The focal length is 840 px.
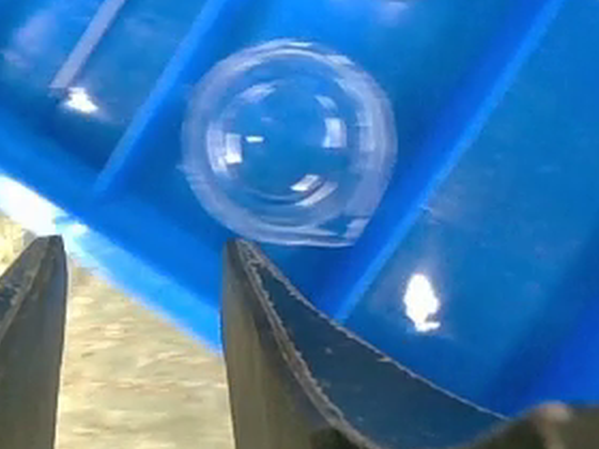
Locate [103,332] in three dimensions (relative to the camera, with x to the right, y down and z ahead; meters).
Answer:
(-0.075, 0.042, 0.320)

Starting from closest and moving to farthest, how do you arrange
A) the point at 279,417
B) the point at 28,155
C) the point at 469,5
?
the point at 279,417 < the point at 28,155 < the point at 469,5

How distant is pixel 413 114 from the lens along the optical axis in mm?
310

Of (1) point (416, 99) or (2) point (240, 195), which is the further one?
(1) point (416, 99)

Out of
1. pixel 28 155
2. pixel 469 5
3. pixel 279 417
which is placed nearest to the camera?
pixel 279 417

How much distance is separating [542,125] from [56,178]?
0.564 feet

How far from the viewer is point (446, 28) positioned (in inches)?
12.07

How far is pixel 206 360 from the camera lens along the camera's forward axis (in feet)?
1.061

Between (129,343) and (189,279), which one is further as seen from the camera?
(129,343)

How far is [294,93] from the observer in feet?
0.820

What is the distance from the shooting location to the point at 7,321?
0.100 metres

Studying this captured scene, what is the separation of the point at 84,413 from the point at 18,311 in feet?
0.767

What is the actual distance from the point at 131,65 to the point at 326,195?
4.03 inches

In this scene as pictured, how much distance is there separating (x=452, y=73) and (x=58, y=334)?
0.211 meters

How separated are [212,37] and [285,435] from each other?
0.207 m

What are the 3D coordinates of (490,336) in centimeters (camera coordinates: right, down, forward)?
(6.7, 4.0, 32.2)

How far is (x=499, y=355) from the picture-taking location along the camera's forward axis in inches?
12.74

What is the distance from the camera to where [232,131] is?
24.6 centimetres

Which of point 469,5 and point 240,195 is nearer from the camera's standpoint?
point 240,195

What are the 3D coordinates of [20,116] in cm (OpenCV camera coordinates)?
(-10.5, -4.0, 30.4)

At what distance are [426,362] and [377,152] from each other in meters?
0.110

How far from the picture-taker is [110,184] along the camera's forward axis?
0.835 ft

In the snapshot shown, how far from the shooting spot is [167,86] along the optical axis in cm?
25.1
